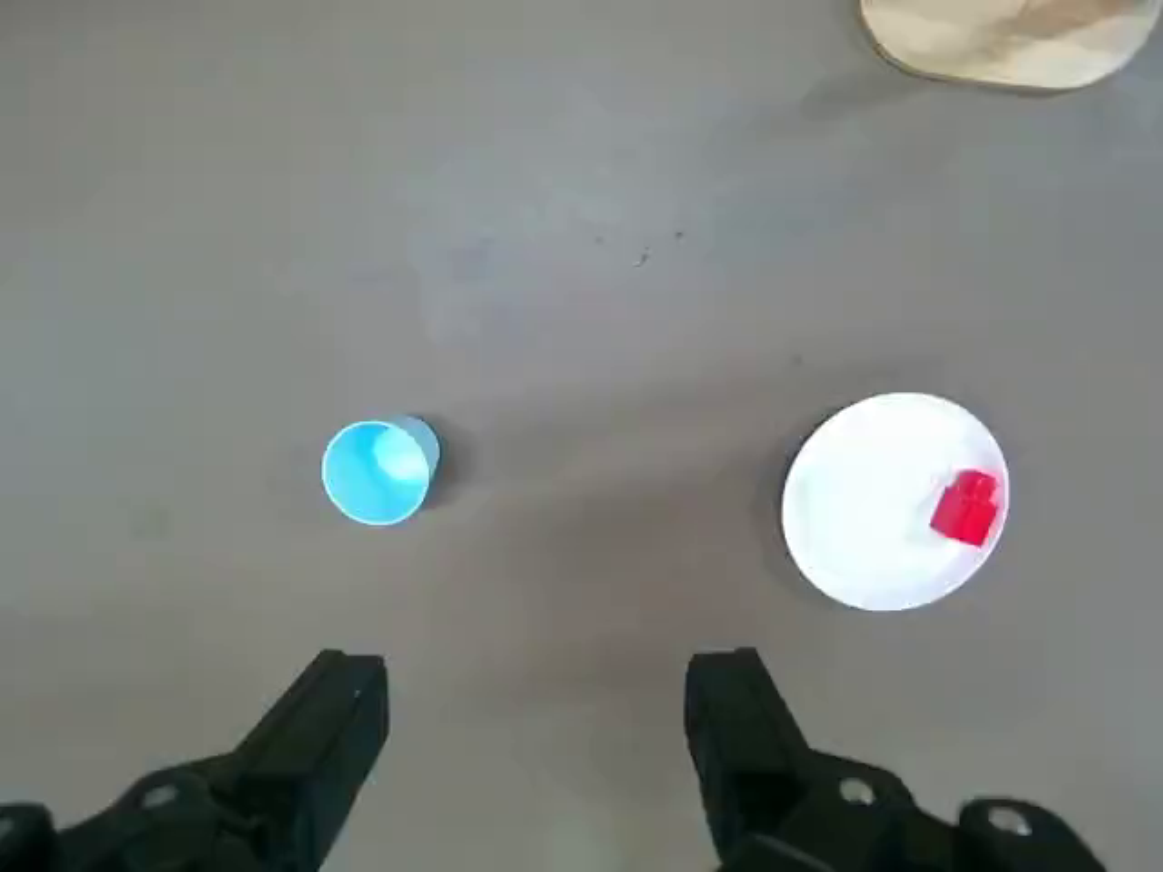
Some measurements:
Determine the physical width of the red block at pixel [965, 507]. Answer: The red block at pixel [965, 507] has a width of 43 millimeters.
Determine the physical width of the pink plate at pixel [873, 525]. Answer: The pink plate at pixel [873, 525] has a width of 188 millimeters.
Give me the longest visible dimension of the red block at pixel [965, 507]. Answer: Based on the photo, the length of the red block at pixel [965, 507] is estimated at 61 millimeters.
need distance the pink plate at pixel [873, 525] to the worktop at pixel [600, 218] Answer: Taking depth into account, the pink plate at pixel [873, 525] and the worktop at pixel [600, 218] are 332 millimeters apart.
